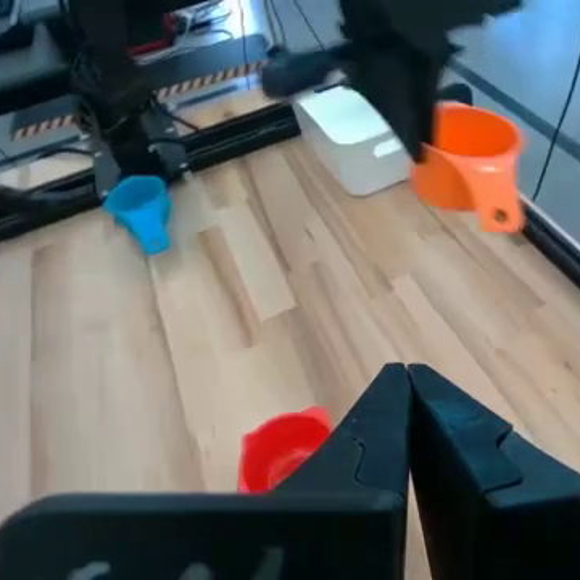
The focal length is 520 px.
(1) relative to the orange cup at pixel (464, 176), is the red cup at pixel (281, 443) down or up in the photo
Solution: down
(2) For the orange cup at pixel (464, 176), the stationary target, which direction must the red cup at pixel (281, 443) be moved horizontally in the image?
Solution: right
